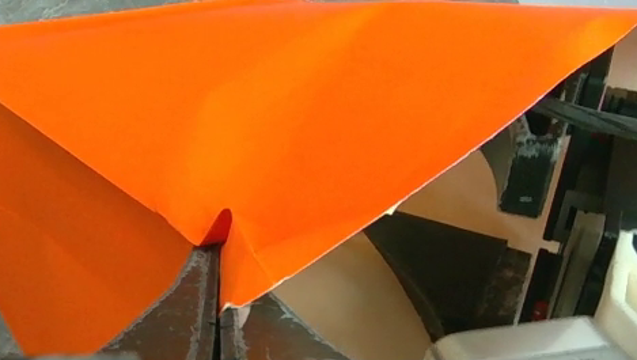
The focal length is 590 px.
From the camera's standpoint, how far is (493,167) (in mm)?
176

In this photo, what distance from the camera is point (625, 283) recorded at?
0.465ft

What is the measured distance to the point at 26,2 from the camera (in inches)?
14.39

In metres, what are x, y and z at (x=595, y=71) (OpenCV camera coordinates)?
(0.080, -0.032, 0.186)

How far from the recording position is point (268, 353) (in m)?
0.080

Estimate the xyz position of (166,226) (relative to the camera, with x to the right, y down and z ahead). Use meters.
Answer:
(-0.036, 0.011, 0.136)

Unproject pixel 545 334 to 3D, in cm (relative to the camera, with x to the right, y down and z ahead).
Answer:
(4.7, 3.3, 13.2)

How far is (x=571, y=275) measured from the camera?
166mm

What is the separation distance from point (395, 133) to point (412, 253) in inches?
2.71

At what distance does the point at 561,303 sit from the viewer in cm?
16.8

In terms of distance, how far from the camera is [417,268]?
7.95 inches

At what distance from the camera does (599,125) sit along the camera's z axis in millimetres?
181

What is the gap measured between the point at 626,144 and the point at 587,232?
39 mm

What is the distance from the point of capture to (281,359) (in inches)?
3.07
